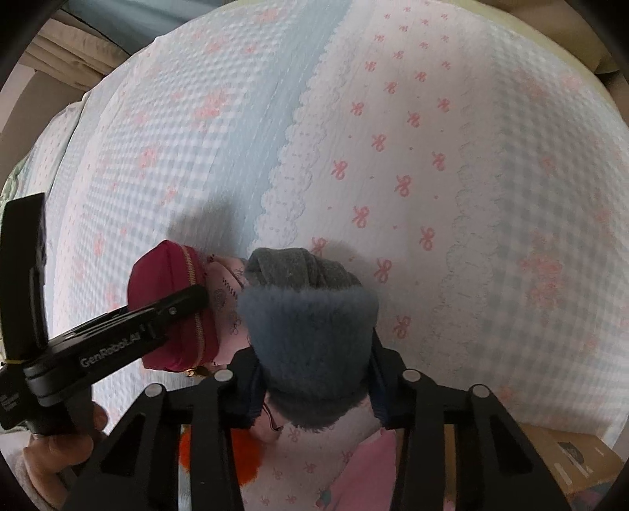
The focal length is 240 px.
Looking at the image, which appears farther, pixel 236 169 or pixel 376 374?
pixel 236 169

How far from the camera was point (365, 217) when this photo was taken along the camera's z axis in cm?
15.9

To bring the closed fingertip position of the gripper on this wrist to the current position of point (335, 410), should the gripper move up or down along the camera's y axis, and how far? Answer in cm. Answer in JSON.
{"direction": "down", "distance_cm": 2.2}

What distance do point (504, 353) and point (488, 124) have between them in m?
0.182

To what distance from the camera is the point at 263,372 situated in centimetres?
8.9

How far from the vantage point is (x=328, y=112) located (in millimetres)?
170

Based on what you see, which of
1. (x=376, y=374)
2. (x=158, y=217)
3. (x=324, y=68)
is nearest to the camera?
(x=376, y=374)

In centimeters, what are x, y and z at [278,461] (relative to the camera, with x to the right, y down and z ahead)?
(-3.3, 17.8, 16.7)

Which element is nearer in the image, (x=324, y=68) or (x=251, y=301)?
(x=251, y=301)

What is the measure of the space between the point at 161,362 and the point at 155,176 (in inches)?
8.07

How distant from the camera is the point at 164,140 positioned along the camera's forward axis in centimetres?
22.2

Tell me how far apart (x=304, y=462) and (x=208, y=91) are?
1.332 ft

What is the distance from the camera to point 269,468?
168 millimetres

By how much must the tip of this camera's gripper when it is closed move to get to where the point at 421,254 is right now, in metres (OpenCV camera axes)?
(0.069, -0.046, 0.019)

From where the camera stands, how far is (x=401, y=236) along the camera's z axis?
152 mm

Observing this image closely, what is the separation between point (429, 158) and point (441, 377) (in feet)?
0.515

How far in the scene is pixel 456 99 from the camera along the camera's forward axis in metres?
0.142

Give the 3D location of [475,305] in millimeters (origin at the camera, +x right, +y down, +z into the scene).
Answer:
(109, 25, 136)

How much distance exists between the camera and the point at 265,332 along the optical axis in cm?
8.6

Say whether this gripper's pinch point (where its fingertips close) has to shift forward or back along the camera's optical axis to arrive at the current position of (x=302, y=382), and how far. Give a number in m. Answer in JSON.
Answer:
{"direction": "back", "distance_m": 0.044}

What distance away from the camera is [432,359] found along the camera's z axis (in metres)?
0.143

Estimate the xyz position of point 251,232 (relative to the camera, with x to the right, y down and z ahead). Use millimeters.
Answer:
(-49, -28, 181)

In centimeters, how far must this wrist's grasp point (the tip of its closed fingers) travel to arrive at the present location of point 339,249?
6.1

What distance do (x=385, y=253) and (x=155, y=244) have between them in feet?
0.720

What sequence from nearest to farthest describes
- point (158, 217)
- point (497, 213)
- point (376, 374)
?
point (376, 374) → point (497, 213) → point (158, 217)

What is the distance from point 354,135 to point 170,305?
7.03 inches

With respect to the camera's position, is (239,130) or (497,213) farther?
(239,130)
